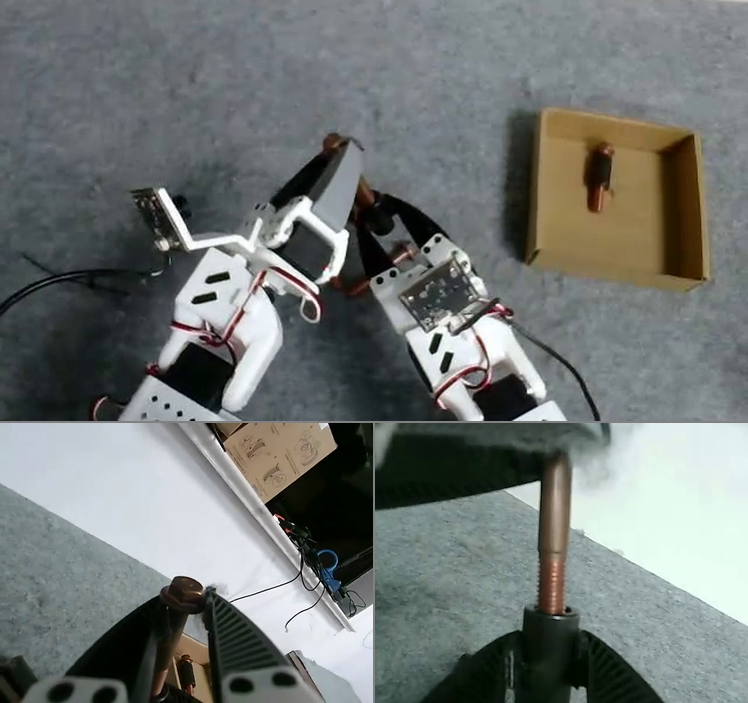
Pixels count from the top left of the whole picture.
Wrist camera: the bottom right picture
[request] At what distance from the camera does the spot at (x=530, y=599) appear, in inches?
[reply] About 13.5 inches.
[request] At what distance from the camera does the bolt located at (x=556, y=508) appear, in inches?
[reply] About 4.5 inches.
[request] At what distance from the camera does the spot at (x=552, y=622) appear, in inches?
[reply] About 4.4 inches.
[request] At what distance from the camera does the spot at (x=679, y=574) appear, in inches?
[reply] About 17.8 inches.
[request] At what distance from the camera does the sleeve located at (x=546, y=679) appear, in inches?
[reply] About 4.3 inches.
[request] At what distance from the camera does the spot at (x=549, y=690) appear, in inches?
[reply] About 4.3 inches.
